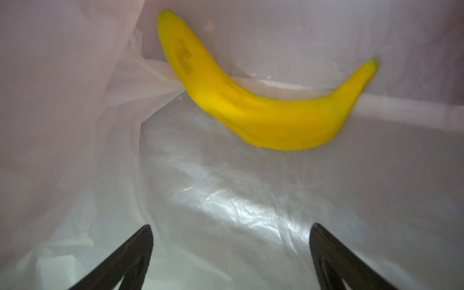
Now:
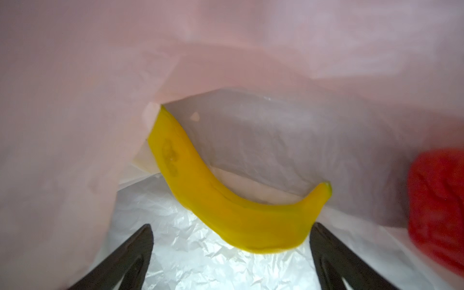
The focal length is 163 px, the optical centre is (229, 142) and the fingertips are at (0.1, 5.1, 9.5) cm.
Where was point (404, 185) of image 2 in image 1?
out of view
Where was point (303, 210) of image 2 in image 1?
[337, 96]
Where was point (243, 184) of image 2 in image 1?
[265, 89]
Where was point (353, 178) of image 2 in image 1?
[412, 51]
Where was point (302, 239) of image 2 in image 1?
[335, 128]
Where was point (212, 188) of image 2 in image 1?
[228, 85]
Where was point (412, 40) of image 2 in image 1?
out of view
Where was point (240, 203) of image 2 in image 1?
[260, 100]
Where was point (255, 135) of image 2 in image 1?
[277, 27]
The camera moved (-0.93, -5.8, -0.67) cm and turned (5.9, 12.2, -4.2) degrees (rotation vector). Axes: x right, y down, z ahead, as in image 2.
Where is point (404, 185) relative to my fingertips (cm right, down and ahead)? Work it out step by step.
In image 1: out of view, so can't triangulate
Estimated depth ≈ 12.3 cm
Right of the camera ≈ 13.3 cm
Down from the camera ≈ 3.0 cm
Offset = (right, down, depth) − fingertips = (13.3, 3.0, 12.3) − (0.1, 5.1, 9.5) = (13.2, -2.1, 2.8) cm
Would closing now pinch that exact spot? no
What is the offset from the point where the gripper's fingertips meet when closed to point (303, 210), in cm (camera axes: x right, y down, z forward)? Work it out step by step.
In image 1: (337, 96)
Lens distortion: small, but non-square pixels can throw off triangulation
Estimated depth ≈ 12.5 cm
Right of the camera ≈ 5.7 cm
Down from the camera ≈ 4.9 cm
Offset = (right, down, depth) − fingertips = (5.7, 4.9, 12.5) − (0.1, 5.1, 9.5) = (5.6, -0.2, 3.0) cm
Would closing now pinch that exact spot? no
